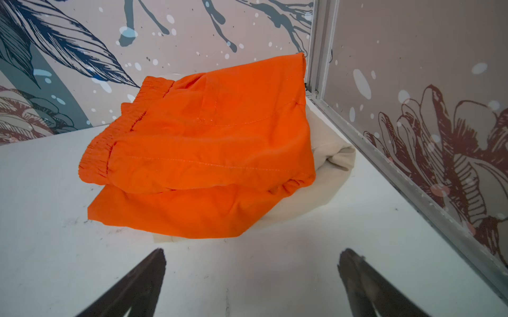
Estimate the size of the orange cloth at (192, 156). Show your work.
Physical span: about 25.4 cm
Edges: (79, 174), (310, 138)
Span in pixels = sqrt((310 - 79)^2 + (174 - 138)^2) = 234 px
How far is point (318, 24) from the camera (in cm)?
39.7
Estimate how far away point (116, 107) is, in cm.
42.6
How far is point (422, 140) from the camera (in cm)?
25.1
